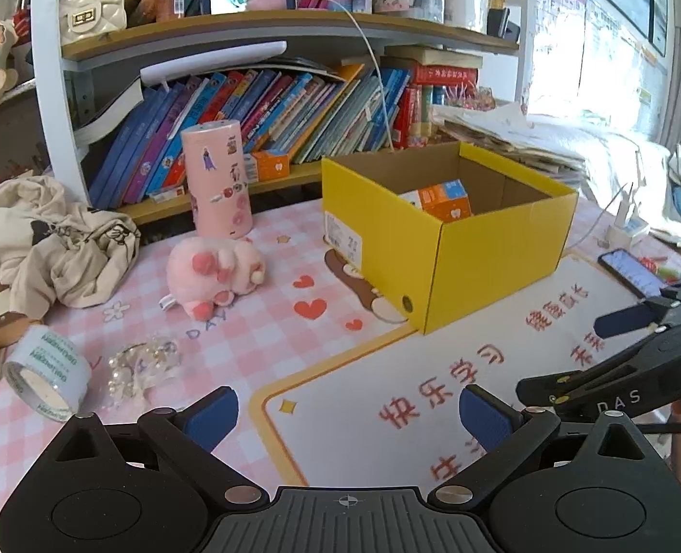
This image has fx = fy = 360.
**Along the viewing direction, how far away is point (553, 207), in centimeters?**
Roughly 33.6 centimeters

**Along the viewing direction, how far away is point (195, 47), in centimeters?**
Roughly 52.2 centimeters

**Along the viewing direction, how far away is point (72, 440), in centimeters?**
Roughly 6.6 centimeters

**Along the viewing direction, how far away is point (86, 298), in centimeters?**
Roughly 36.9 centimeters

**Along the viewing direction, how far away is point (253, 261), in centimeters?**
Roughly 37.3 centimeters

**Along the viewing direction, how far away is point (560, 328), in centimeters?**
Roughly 33.8 centimeters

